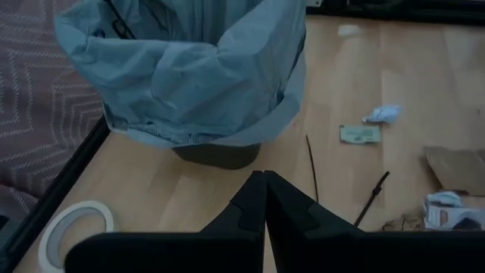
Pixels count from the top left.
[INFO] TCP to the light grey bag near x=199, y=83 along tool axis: 11.1 cm
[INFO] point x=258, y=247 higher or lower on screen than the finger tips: lower
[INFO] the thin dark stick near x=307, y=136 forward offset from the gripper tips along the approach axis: 29.5 cm
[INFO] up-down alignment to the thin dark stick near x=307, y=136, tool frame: 8.2 cm down
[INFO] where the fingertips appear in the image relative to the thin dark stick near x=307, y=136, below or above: below
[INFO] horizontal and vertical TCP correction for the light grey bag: 4.8 cm to the left and 2.8 cm up
